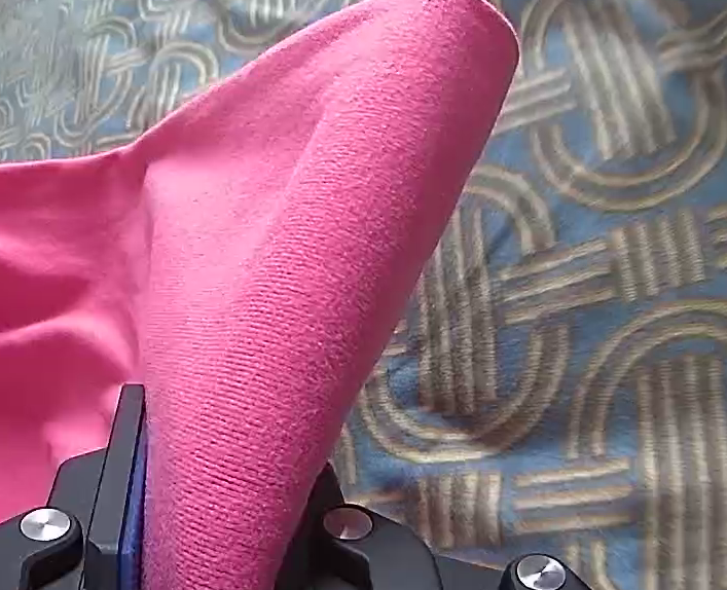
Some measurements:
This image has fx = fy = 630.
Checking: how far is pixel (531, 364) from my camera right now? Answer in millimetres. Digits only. 166
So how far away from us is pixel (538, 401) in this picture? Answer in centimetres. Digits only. 16.2
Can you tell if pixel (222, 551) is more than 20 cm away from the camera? No.
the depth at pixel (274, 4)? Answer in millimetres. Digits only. 252
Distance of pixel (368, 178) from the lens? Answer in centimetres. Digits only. 10.2
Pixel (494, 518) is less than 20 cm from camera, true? Yes.
